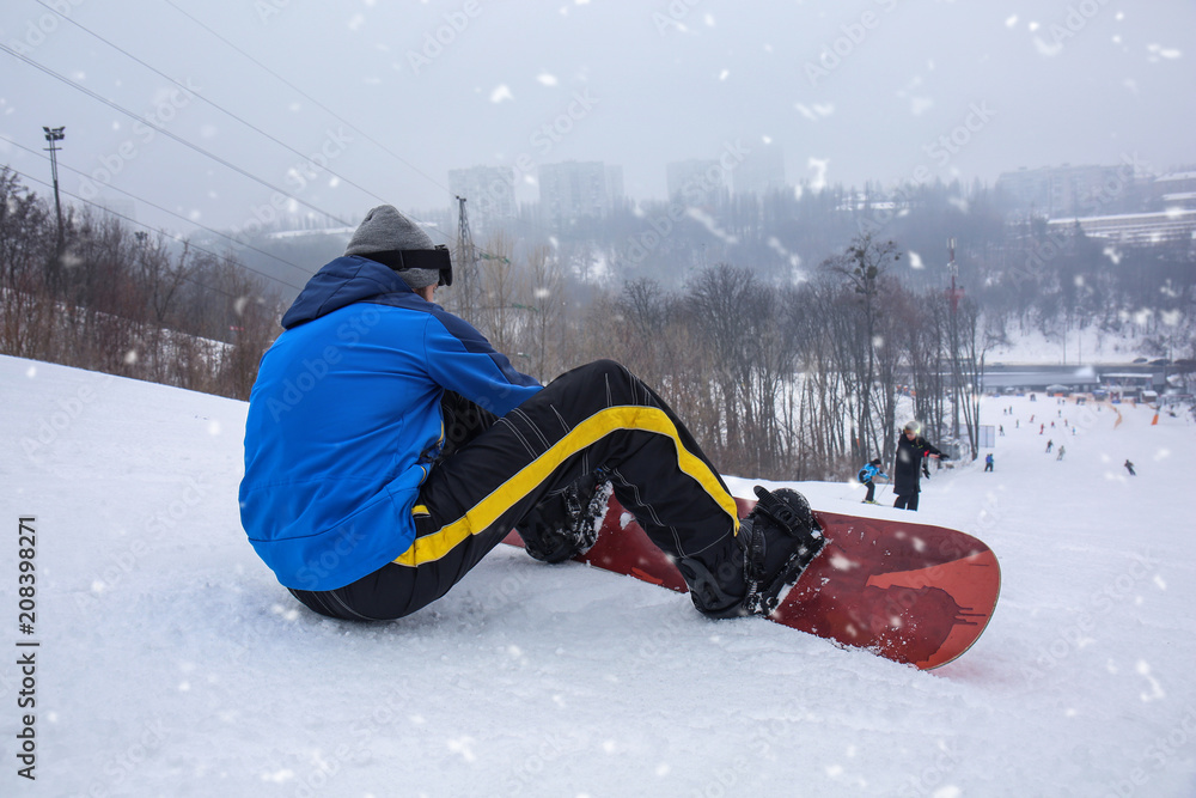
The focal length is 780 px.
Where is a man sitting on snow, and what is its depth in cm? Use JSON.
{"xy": [470, 455], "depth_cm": 140.5}
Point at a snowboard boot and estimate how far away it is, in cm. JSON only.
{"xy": [757, 559], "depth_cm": 156.8}
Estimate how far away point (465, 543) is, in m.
1.374
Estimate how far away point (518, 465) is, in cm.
140.1
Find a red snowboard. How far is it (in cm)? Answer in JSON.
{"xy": [853, 582], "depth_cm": 160.7}
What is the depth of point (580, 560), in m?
1.947
